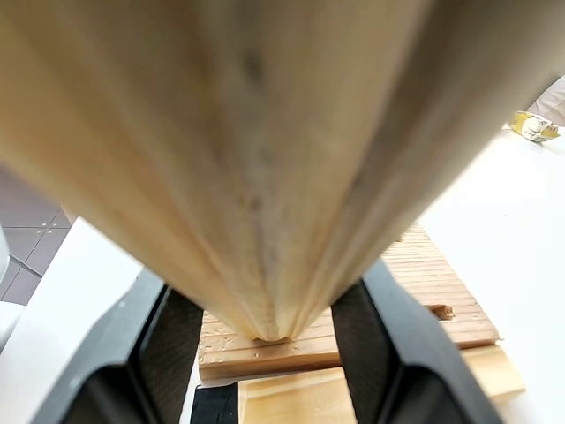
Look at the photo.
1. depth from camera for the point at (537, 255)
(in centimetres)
31 cm
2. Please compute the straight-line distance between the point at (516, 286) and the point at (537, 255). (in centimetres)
7 cm
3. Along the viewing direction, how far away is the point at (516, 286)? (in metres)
0.27 m
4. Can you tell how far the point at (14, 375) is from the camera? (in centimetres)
17 cm
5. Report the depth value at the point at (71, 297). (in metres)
0.22 m
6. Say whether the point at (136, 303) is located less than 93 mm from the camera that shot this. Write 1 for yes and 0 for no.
1
